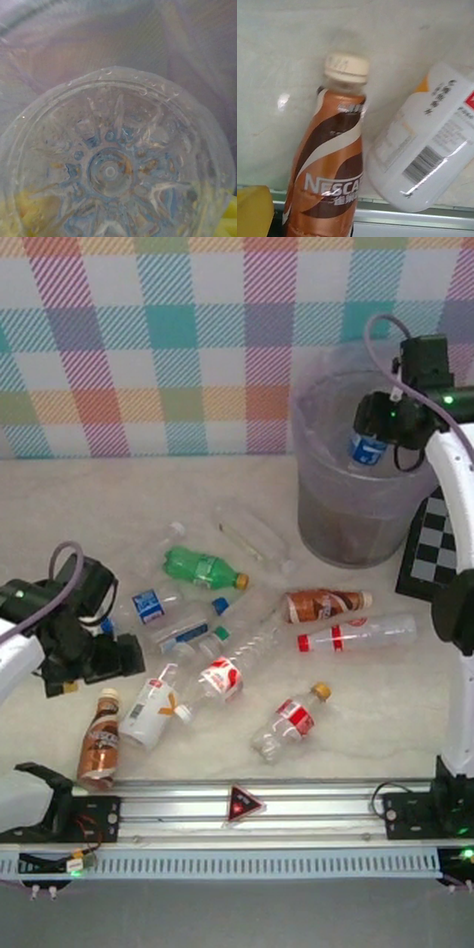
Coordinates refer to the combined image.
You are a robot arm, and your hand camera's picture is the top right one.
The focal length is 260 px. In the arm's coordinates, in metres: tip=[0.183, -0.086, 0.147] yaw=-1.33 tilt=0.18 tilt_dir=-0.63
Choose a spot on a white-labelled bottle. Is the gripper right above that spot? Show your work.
White-labelled bottle: at (441, 134)
Going straight down, the gripper lands at: (366, 103)
Error right in the image ~ 0.046 m
Error up in the image ~ -0.011 m
Image right, in the arm's axes = (cos(yaw), sin(yaw)) = (cos(-1.33), sin(-1.33)) = (0.238, -0.971)
Image up, in the arm's axes = (-sin(yaw), cos(yaw)) = (0.971, 0.238)
Move = error right * image right + error up * image up = 0.046 * (0.238, -0.971) + (-0.011) * (0.971, 0.238) = (0.000, -0.047) m
Goal = tip + move = (0.183, -0.086) + (0.000, -0.047) = (0.183, -0.133) m
Distance to move = sqrt(0.000**2 + (-0.047)**2) = 0.047 m
Lined up (within 0.02 m)? 0.047 >= 0.02, so no
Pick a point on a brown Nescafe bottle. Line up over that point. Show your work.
Brown Nescafe bottle: at (328, 180)
Going straight down, the gripper lands at: (366, 103)
Error right in the image ~ -0.031 m
Error up in the image ~ -0.047 m
Image right, in the arm's axes = (cos(yaw), sin(yaw)) = (cos(-1.33), sin(-1.33)) = (0.238, -0.971)
Image up, in the arm's axes = (-sin(yaw), cos(yaw)) = (0.971, 0.238)
Move = error right * image right + error up * image up = -0.031 * (0.238, -0.971) + (-0.047) * (0.971, 0.238) = (-0.053, 0.019) m
Goal = tip + move = (0.183, -0.086) + (-0.053, 0.019) = (0.130, -0.067) m
Distance to move = sqrt((-0.053)**2 + 0.019**2) = 0.056 m
Already lined up (within 0.02 m)? 0.056 >= 0.02, so no
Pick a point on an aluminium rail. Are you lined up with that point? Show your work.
Aluminium rail: at (428, 225)
Going straight down, the gripper lands at: (366, 103)
Error right in the image ~ 0.065 m
Error up in the image ~ -0.156 m
Image right, in the arm's axes = (cos(yaw), sin(yaw)) = (cos(-1.33), sin(-1.33)) = (0.238, -0.971)
Image up, in the arm's axes = (-sin(yaw), cos(yaw)) = (0.971, 0.238)
Move = error right * image right + error up * image up = 0.065 * (0.238, -0.971) + (-0.156) * (0.971, 0.238) = (-0.136, -0.100) m
Goal = tip + move = (0.183, -0.086) + (-0.136, -0.100) = (0.047, -0.186) m
Distance to move = sqrt((-0.136)**2 + (-0.100)**2) = 0.169 m
Lined up (within 0.02 m)? 0.169 >= 0.02, so no
